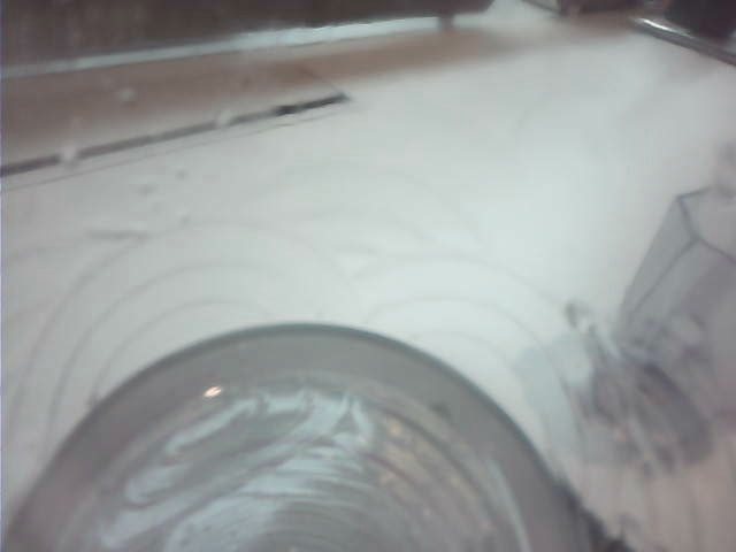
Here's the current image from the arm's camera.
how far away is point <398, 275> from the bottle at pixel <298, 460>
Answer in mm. 132
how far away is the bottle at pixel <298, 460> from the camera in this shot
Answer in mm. 202
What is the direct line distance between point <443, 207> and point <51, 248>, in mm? 242
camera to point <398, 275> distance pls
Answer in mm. 305
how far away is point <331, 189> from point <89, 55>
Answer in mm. 254
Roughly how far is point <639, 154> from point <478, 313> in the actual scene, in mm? 332
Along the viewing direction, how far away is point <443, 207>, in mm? 374
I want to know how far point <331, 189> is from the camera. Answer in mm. 366
